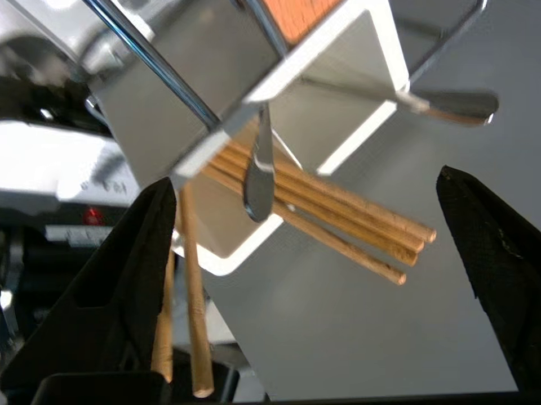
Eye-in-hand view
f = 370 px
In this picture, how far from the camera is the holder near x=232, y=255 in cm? 22.0 cm
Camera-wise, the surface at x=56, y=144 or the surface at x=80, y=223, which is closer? the surface at x=56, y=144
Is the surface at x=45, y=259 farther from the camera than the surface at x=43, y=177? yes
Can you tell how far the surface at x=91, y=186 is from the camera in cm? 47.7 cm
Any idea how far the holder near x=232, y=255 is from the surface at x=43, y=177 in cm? 34.1 cm
